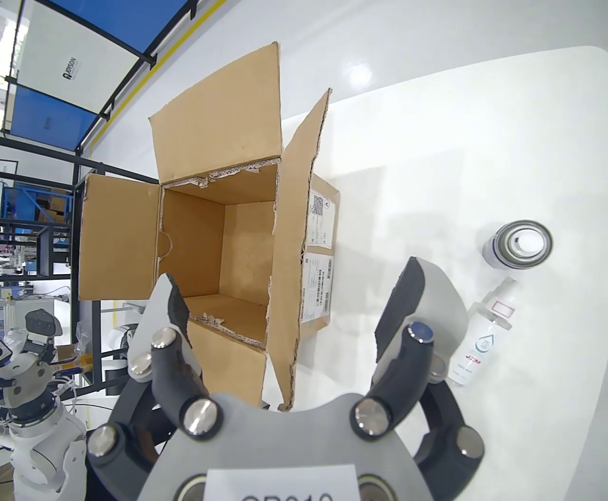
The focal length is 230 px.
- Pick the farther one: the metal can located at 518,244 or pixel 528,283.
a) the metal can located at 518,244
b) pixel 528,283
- b
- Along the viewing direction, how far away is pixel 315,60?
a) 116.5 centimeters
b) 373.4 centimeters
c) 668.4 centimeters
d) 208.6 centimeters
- a
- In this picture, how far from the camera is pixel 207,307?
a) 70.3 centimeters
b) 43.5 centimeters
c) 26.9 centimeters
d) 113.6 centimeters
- b
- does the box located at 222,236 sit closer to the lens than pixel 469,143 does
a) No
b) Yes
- a
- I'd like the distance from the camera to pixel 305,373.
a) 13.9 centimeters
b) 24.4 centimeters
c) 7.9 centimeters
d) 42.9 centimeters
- d
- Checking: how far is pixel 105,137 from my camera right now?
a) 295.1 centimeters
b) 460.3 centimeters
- a
